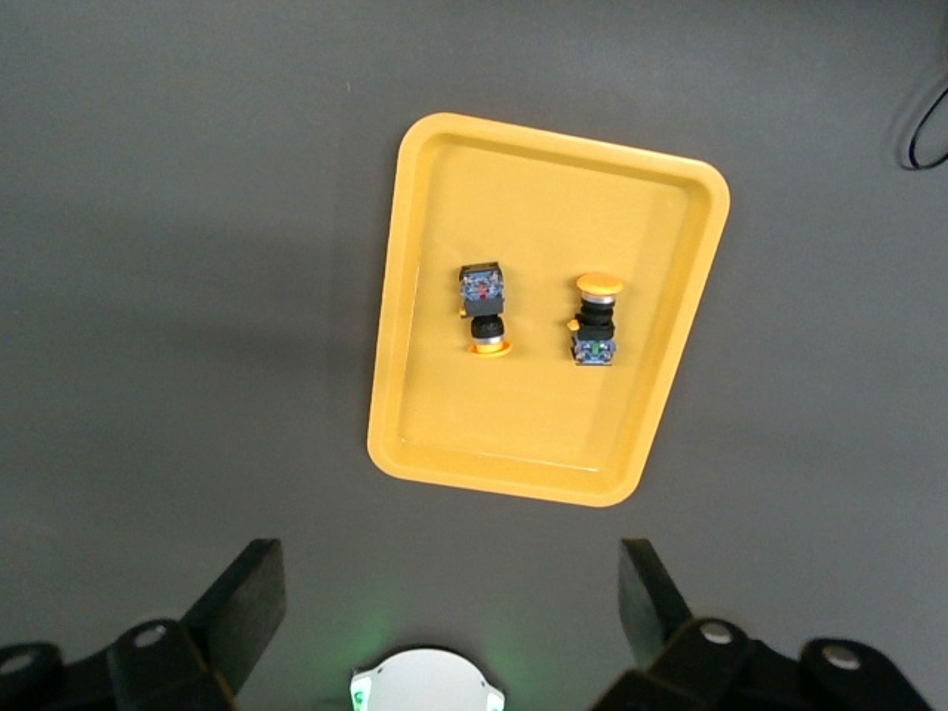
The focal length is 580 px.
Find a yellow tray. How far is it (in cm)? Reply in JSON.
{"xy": [525, 422], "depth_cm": 56.4}
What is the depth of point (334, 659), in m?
0.696
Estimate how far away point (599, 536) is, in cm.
61.8
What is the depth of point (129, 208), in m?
0.489
